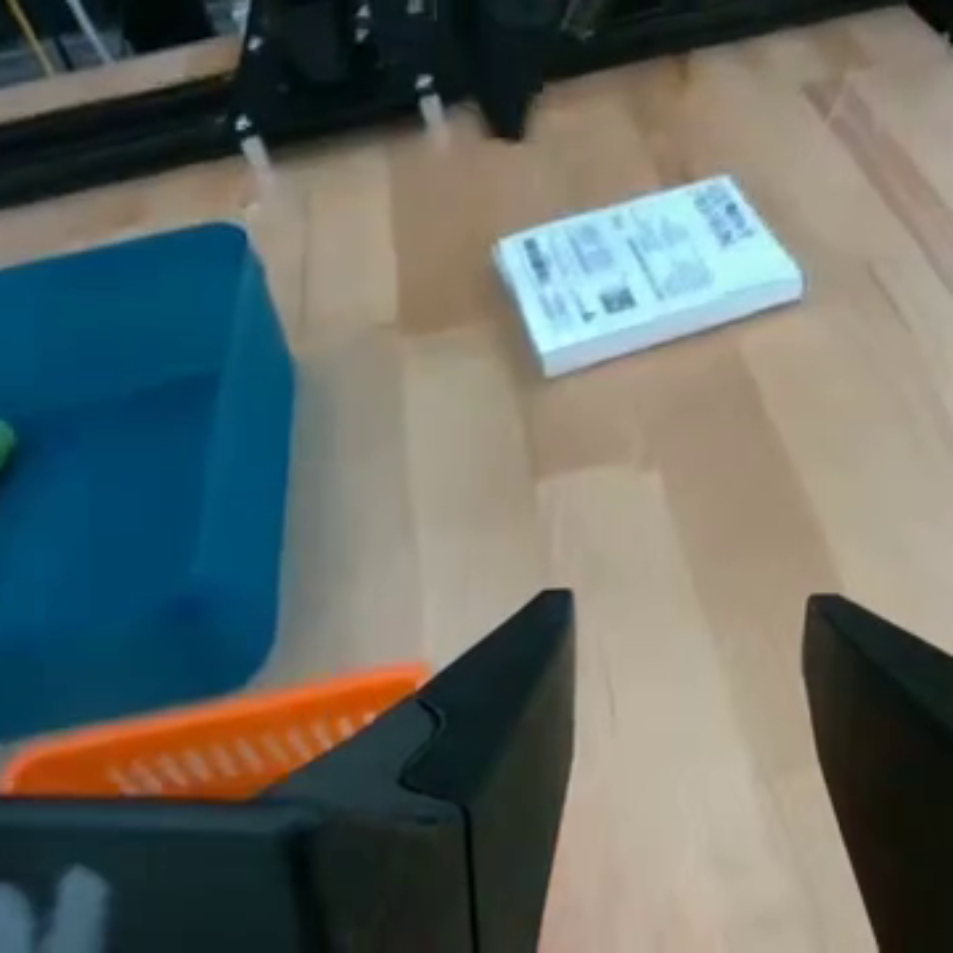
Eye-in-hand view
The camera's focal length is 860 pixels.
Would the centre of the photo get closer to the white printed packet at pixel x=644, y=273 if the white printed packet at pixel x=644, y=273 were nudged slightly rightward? no
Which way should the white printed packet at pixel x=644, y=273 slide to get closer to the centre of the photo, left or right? left
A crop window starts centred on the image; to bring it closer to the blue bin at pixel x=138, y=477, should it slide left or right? left
